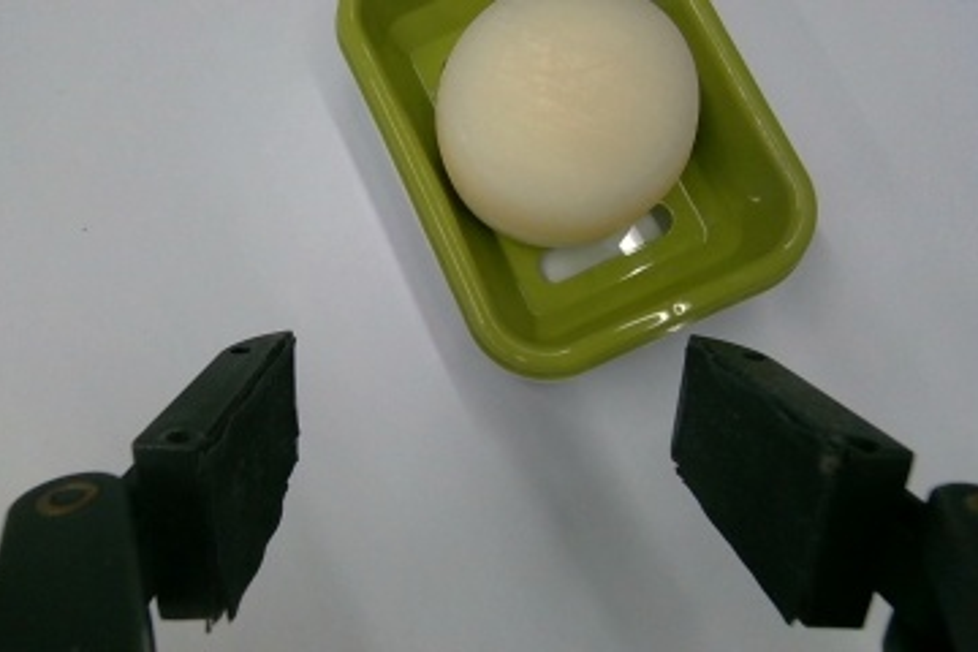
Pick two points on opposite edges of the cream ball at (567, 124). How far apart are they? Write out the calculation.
Physical size ≈ 6.4 cm
Opposite edges: (436, 124), (696, 124)
Size in pixels = 696 - 436 = 260 px
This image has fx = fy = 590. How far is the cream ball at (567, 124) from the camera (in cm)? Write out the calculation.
Depth = focal length · physical size / size in pixels = 590 · 6.4 / 260 = 14.5 cm
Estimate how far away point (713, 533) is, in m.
0.17
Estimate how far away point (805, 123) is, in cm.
18.2
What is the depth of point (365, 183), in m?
0.19
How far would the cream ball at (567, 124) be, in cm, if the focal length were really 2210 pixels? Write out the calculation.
Depth = focal length · physical size / size in pixels = 2210 · 6.4 / 260 = 54.4 cm
